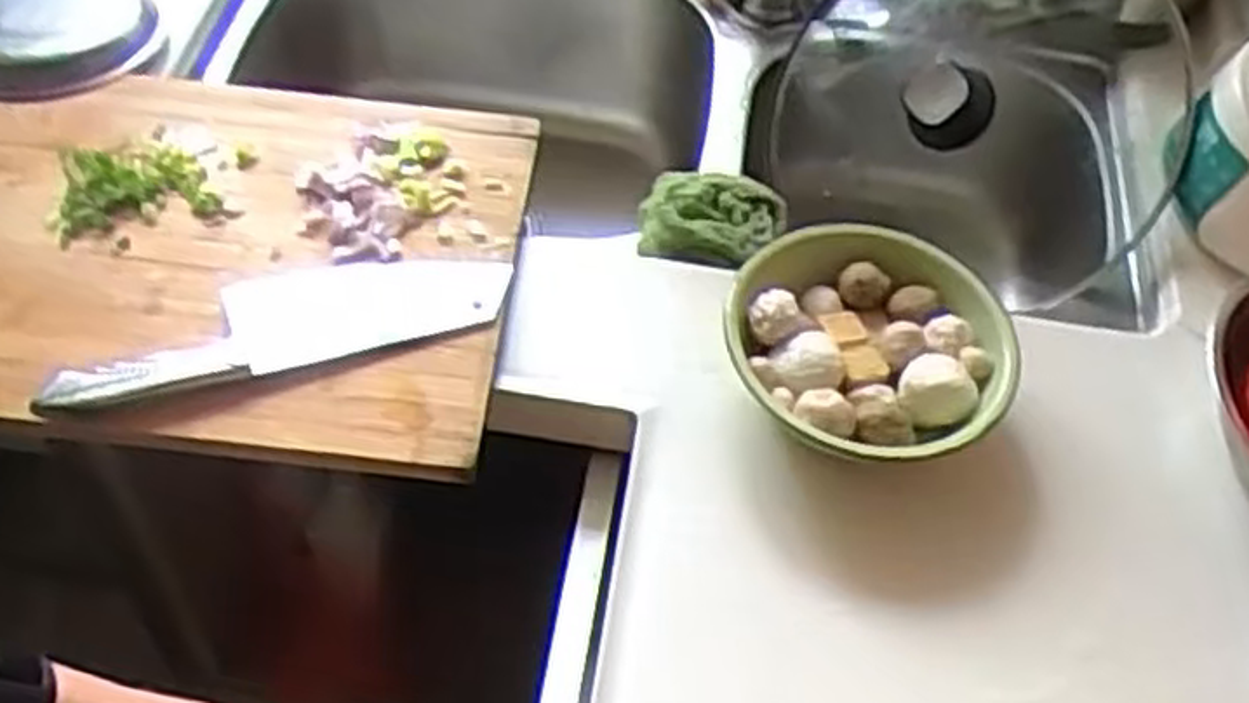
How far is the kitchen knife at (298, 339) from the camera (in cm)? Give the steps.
Edge pixels: (53, 375), (510, 276)
Real size across the view ≈ 29.2 cm
Size in the image = √((510 − 53)² + (375 − 276)²) = 468 px
Focal length ≈ 1230 px
Depth = focal length × real size ÷ size in the image = 1230 × 29.2 ÷ 468 = 76.7 cm
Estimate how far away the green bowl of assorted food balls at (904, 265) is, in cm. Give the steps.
Edge pixels: (725, 341), (1019, 341)
Real size across the view ≈ 18.4 cm
Size in the image = 1019 − 725 = 294 px
Depth = focal length × real size ÷ size in the image = 1230 × 18.4 ÷ 294 = 77.0 cm
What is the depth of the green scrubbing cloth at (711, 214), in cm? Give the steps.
Edge pixels: (638, 213), (786, 226)
Real size across the view ≈ 10.8 cm
Size in the image = √((786 − 638)² + (226 − 213)²) = 149 px
Depth = focal length × real size ÷ size in the image = 1230 × 10.8 ÷ 149 = 89.2 cm
